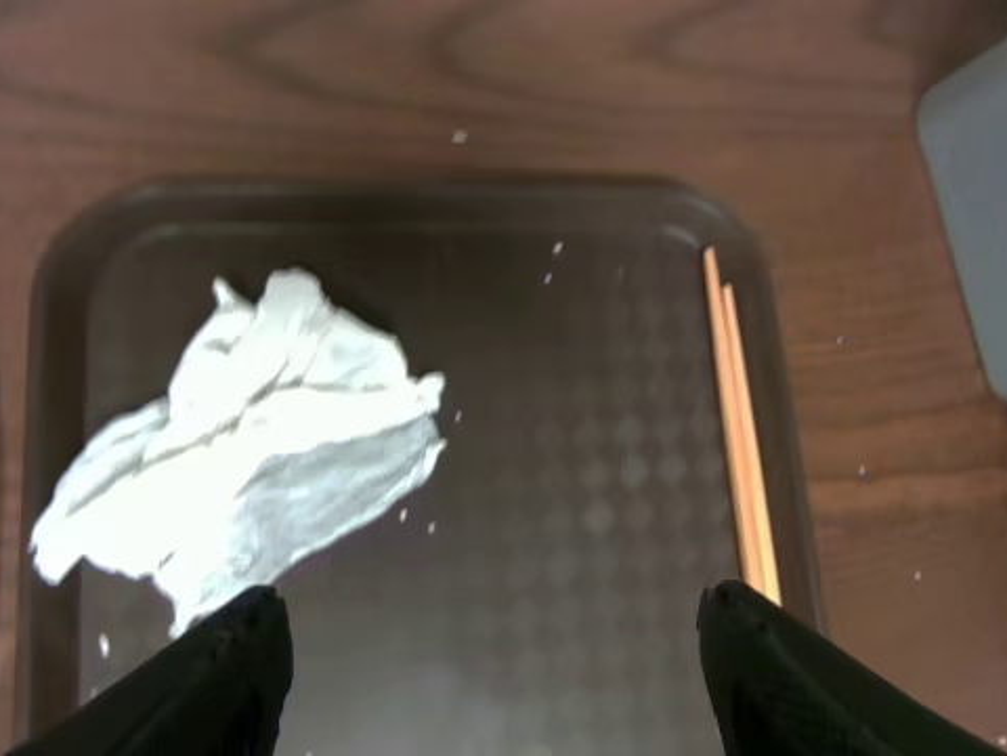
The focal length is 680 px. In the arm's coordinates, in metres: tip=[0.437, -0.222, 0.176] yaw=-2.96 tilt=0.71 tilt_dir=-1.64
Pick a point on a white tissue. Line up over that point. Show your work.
White tissue: at (254, 465)
Where the gripper would land: (390, 564)
Error right in the image ≈ -0.053 m
Error up in the image ≈ 0.036 m
Image right, in the arm's axes = (cos(yaw), sin(yaw)) = (cos(-2.96), sin(-2.96)) = (-0.984, -0.181)
Image up, in the arm's axes = (-sin(yaw), cos(yaw)) = (0.181, -0.984)
Move = error right · image right + error up · image up = -0.053 · (-0.984, -0.181) + 0.036 · (0.181, -0.984) = (0.059, -0.026) m
Target = tip + move = (0.437, -0.222) + (0.059, -0.026) = (0.496, -0.248) m
Length of the move = √(0.059² + (-0.026)²) = 0.064 m
Lined up to begin with (within 0.02 m)? 0.064 ≥ 0.02, so no
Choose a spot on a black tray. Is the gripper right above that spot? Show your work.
Black tray: at (496, 631)
Where the gripper would land: (390, 564)
Error right in the image ≈ 0.042 m
Error up in the image ≈ -0.025 m
Image right, in the arm's axes = (cos(yaw), sin(yaw)) = (cos(-2.96), sin(-2.96)) = (-0.984, -0.181)
Image up, in the arm's axes = (-sin(yaw), cos(yaw)) = (0.181, -0.984)
Move = error right · image right + error up · image up = 0.042 · (-0.984, -0.181) + (-0.025) · (0.181, -0.984) = (-0.046, 0.017) m
Target = tip + move = (0.437, -0.222) + (-0.046, 0.017) = (0.391, -0.205) m
Length of the move = √((-0.046)² + 0.017²) = 0.049 m
Lined up (within 0.02 m)? 0.049 ≥ 0.02, so no
